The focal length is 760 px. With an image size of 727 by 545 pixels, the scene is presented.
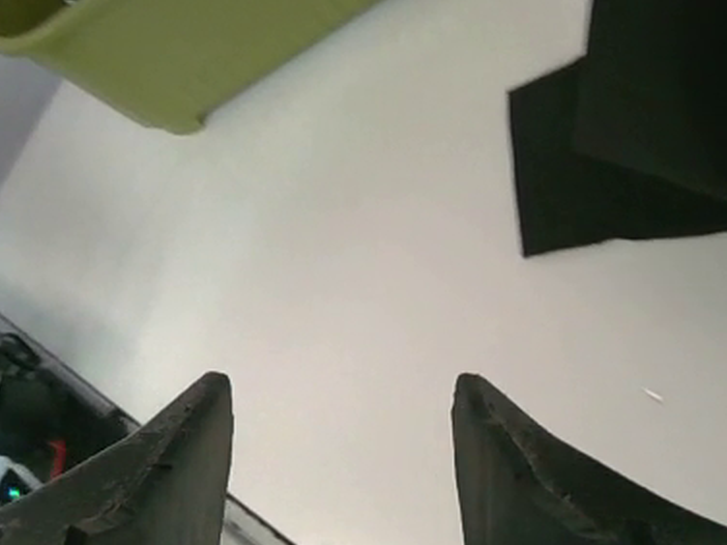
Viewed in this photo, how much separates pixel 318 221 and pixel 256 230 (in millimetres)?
55

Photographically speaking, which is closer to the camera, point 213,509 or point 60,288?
point 213,509

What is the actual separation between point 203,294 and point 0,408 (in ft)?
0.551

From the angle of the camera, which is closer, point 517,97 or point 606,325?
point 606,325

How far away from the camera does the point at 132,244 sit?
0.639 m

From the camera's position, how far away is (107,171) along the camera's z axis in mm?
692

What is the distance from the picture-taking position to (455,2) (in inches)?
22.19

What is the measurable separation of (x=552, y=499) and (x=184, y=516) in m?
0.049

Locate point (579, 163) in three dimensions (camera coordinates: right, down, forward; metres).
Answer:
(0.131, -0.066, 0.464)

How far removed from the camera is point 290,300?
538 mm

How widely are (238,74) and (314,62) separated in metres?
0.061

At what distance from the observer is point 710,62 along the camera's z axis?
10.72 inches

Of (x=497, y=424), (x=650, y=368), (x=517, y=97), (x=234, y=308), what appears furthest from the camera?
(x=234, y=308)

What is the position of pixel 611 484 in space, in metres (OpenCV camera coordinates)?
(0.030, 0.026, 0.091)

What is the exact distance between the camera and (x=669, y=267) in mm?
421

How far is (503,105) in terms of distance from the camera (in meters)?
0.511

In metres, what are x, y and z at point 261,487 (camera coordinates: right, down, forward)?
(-0.067, 0.143, 0.494)

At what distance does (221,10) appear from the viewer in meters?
0.532

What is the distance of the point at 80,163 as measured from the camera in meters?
0.715

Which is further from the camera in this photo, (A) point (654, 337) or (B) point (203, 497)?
(A) point (654, 337)

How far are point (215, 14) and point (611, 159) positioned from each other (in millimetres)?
304

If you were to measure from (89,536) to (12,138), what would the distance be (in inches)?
33.87

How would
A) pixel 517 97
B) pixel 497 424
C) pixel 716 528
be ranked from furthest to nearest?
pixel 517 97 > pixel 497 424 > pixel 716 528
